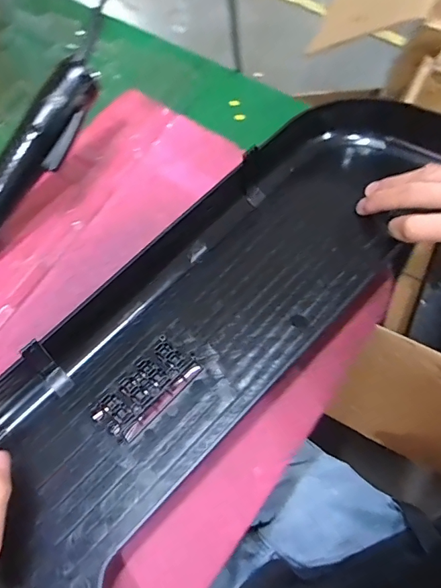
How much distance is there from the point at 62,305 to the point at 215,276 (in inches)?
5.23

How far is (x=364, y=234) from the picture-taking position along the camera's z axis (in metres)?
0.40

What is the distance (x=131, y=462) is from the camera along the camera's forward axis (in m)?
0.29

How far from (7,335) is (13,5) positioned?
0.43 metres

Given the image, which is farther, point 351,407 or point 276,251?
point 351,407

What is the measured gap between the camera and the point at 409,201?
1.199 ft

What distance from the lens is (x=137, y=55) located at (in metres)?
0.48

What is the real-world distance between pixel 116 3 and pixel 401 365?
1960mm

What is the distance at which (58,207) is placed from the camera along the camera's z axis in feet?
1.29

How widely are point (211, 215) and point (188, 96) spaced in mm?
165

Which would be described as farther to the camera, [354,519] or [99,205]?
[354,519]

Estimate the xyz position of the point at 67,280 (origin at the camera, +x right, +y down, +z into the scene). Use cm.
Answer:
(-13.7, -1.2, 36.8)

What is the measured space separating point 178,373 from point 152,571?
0.14 meters

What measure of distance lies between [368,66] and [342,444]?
109.0 cm

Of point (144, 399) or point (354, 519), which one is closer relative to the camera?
point (144, 399)

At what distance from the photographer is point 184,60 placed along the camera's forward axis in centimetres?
49.8

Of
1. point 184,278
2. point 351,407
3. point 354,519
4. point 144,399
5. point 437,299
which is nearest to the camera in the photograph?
point 144,399

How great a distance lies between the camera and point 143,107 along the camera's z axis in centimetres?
46.5

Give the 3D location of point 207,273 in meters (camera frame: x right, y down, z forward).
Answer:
(-0.016, -0.016, 0.382)

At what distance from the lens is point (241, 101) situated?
19.33 inches

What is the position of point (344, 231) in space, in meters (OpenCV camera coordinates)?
(0.098, -0.051, 0.408)

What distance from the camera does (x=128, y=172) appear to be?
0.42 m

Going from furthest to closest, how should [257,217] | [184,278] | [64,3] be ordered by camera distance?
[64,3], [257,217], [184,278]
